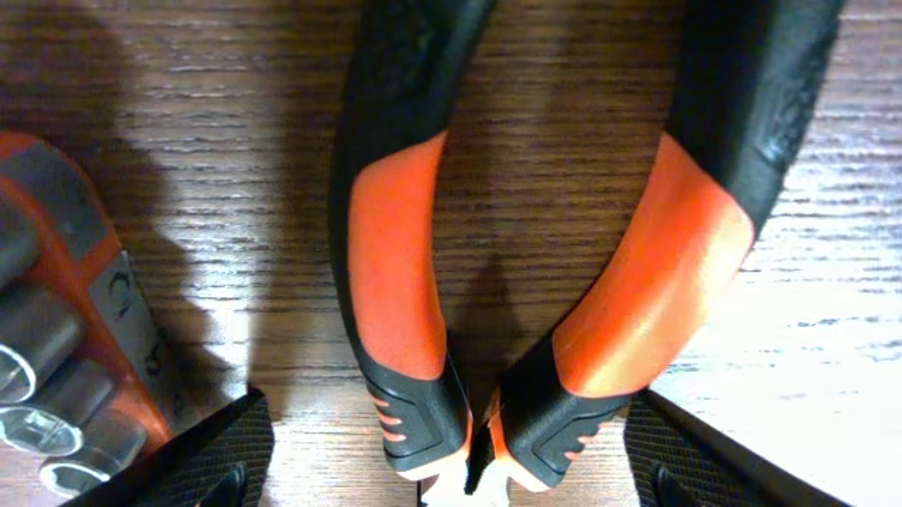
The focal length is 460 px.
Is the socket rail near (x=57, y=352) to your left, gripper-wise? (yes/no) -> yes
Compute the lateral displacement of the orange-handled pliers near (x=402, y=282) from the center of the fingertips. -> 0.5 cm to the left
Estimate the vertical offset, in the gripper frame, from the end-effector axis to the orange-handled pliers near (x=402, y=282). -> 4.4 cm up
